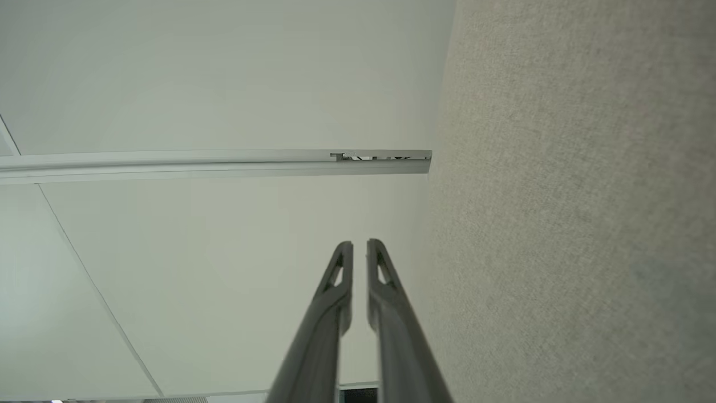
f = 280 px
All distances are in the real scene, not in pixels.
### Please compute the straight-line distance between point (x=126, y=255) and point (x=334, y=44).
~66.1 cm

### How far is point (x=163, y=229) from where the picture was taken?
~62.4 cm

### From where the camera is, is point (x=125, y=81) the more distant one compared to point (x=134, y=242)? Reply YES or NO.
NO

